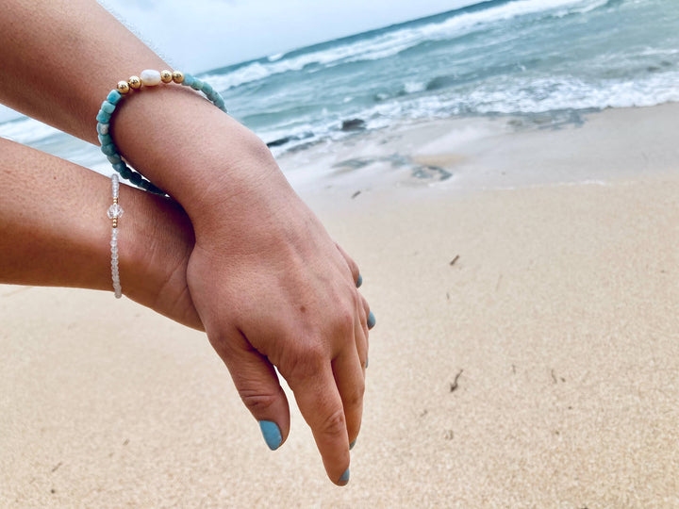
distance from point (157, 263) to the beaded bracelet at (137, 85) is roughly 8.1 cm
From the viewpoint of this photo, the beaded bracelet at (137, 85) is 26.7 cm away.
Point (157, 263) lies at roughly 27.1 cm from the camera.
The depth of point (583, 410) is 37.2 cm.
